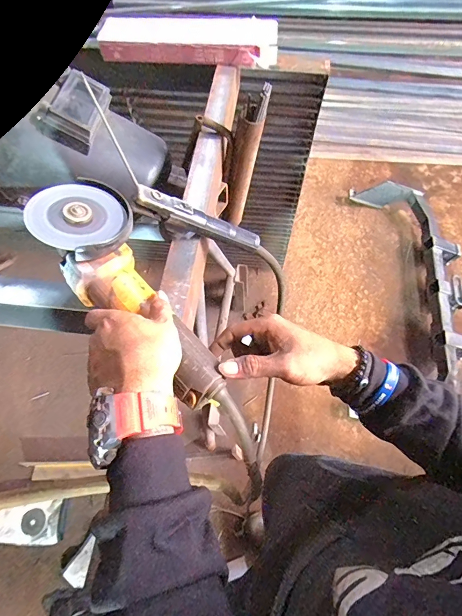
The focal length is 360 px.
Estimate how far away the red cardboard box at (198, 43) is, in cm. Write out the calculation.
Opposite edges: (98, 34), (277, 42)
Actual size ≈ 34.0 cm
Size in pixels = sqrt((277 - 98)^2 + (42 - 34)^2) = 179 px
Depth = focal length * actual size / size in pixels = 360 * 34.0 / 179 = 68.4 cm
